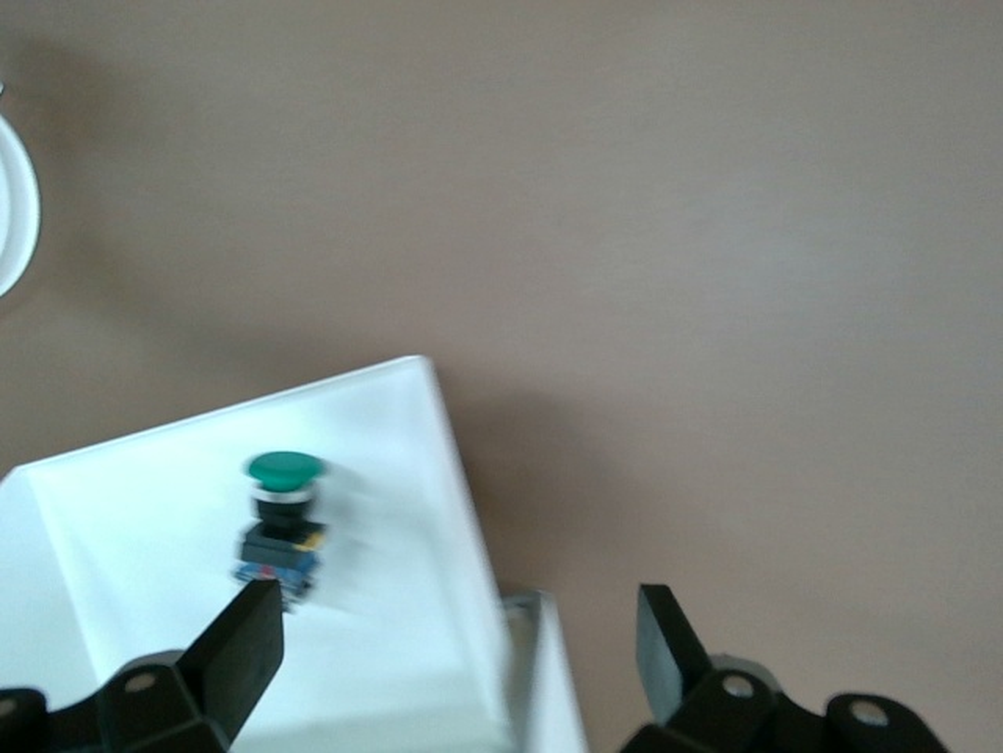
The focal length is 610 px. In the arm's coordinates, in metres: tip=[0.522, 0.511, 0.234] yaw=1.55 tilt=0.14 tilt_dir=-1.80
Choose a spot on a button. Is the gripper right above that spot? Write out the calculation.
Button: at (282, 518)
Spot straight below the gripper: (533, 439)
Error right in the picture ≈ -0.134 m
Error up in the picture ≈ -0.032 m
Picture right, in the arm's axes = (cos(yaw), sin(yaw)) = (cos(1.55), sin(1.55)) = (0.021, 1.000)
Picture up, in the arm's axes = (-sin(yaw), cos(yaw)) = (-1.000, 0.021)
Move = error right × picture right + error up × picture up = -0.134 × (0.021, 1.000) + (-0.032) × (-1.000, 0.021) = (0.029, -0.135) m
New position = tip + move = (0.522, 0.511) + (0.029, -0.135) = (0.551, 0.376) m
Length of the move = √(0.029² + (-0.135)²) = 0.138 m
Lined up (within 0.02 m)? 0.138 ≥ 0.02, so no
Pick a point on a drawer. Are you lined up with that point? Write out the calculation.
Drawer: at (127, 579)
Spot straight below the gripper: (533, 439)
Error right in the picture ≈ -0.265 m
Error up in the picture ≈ -0.090 m
Picture right, in the arm's axes = (cos(yaw), sin(yaw)) = (cos(1.55), sin(1.55)) = (0.021, 1.000)
Picture up, in the arm's axes = (-sin(yaw), cos(yaw)) = (-1.000, 0.021)
Move = error right × picture right + error up × picture up = -0.265 × (0.021, 1.000) + (-0.090) × (-1.000, 0.021) = (0.084, -0.267) m
New position = tip + move = (0.522, 0.511) + (0.084, -0.267) = (0.606, 0.244) m
Length of the move = √(0.084² + (-0.267)²) = 0.280 m
Lined up (within 0.02 m)? 0.280 ≥ 0.02, so no
